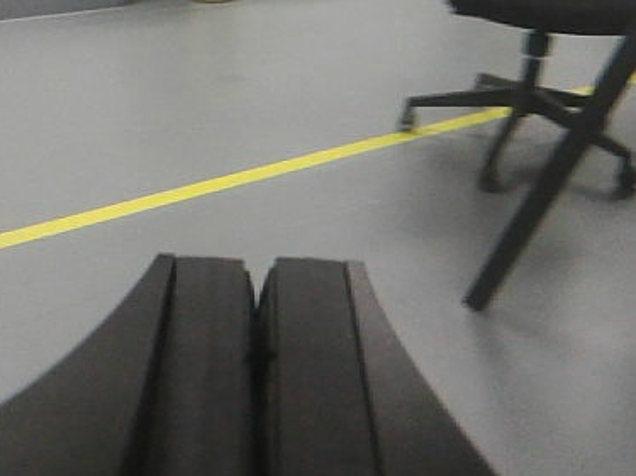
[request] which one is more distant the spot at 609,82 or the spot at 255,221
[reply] the spot at 255,221
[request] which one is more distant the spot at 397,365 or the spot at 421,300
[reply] the spot at 421,300
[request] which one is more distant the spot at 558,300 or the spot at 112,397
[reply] the spot at 558,300
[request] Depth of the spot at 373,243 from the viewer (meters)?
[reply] approx. 1.91 meters
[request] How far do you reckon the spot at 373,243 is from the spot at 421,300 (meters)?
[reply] approx. 0.22 meters
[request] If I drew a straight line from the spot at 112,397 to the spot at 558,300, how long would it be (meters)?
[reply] approx. 1.80 meters
